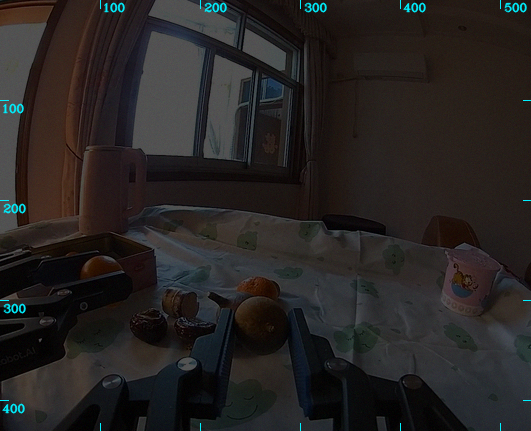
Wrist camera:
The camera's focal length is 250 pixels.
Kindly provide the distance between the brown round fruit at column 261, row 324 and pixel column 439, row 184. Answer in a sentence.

The brown round fruit at column 261, row 324 and pixel column 439, row 184 are 2.54 m apart.

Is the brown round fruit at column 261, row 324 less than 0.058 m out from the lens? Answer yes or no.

no

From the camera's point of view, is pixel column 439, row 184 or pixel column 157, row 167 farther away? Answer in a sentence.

Out of pixel column 157, row 167 and pixel column 439, row 184, the one further from the camera is pixel column 439, row 184.

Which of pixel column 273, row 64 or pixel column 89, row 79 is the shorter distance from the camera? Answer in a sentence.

Looking at pixel column 273, row 64 and pixel column 89, row 79, what sits nearer the lens is pixel column 89, row 79.

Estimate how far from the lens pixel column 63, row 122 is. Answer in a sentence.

The camera depth at pixel column 63, row 122 is 0.85 m.

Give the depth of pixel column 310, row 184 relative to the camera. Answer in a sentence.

From the look of it, pixel column 310, row 184 is 2.49 m from the camera.

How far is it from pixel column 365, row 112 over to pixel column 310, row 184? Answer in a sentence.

The distance from pixel column 365, row 112 to pixel column 310, row 184 is 1.02 m.

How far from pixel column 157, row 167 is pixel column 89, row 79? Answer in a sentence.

The 3D distance between pixel column 89, row 79 and pixel column 157, row 167 comes to 0.69 m.

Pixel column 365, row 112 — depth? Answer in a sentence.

Pixel column 365, row 112 sits 2.39 m from the camera.

